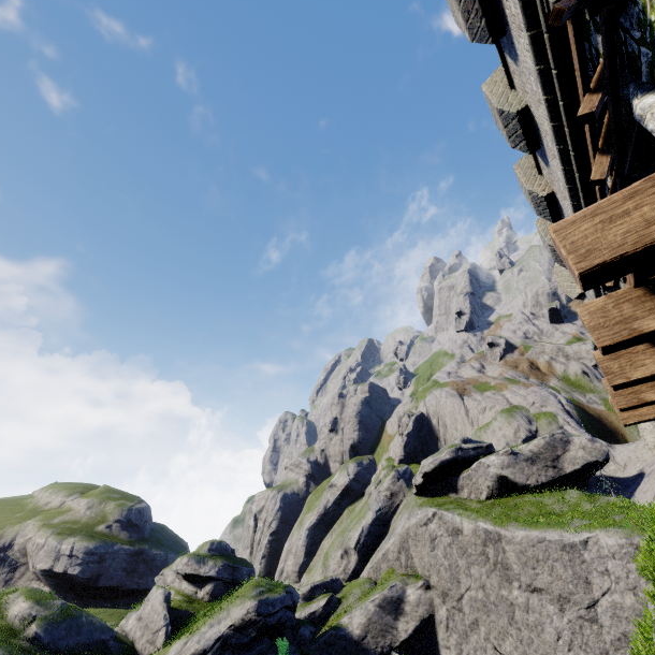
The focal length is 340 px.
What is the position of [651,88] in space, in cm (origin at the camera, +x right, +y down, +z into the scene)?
(386, -284, 401)

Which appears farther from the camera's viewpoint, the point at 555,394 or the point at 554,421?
the point at 555,394

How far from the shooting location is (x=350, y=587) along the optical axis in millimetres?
36523

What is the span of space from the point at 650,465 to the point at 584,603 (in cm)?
2176

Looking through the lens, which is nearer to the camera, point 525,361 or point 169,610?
point 169,610

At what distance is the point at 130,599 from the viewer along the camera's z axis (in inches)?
1888

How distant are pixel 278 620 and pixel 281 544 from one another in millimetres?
41529

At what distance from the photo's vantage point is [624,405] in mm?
5326

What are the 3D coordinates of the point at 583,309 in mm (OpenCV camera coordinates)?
(2798, -190, 3690)

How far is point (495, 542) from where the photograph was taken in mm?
27430

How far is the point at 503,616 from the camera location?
25.6m

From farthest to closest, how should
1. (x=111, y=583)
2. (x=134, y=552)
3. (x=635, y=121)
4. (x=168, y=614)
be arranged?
(x=134, y=552) > (x=111, y=583) > (x=168, y=614) > (x=635, y=121)

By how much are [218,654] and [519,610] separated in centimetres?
2241

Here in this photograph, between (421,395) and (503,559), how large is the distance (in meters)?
44.9

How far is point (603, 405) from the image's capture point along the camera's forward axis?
55.0 meters

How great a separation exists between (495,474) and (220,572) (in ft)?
97.6

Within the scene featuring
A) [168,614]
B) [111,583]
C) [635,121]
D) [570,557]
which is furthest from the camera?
[111,583]

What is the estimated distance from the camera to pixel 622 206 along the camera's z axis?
2427 mm

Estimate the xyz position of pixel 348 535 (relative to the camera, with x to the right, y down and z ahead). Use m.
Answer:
(2.83, 27.42, 45.21)

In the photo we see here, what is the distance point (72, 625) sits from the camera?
2701 cm

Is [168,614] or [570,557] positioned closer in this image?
[570,557]

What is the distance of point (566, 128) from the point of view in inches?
246

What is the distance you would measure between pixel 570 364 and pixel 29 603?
267 ft
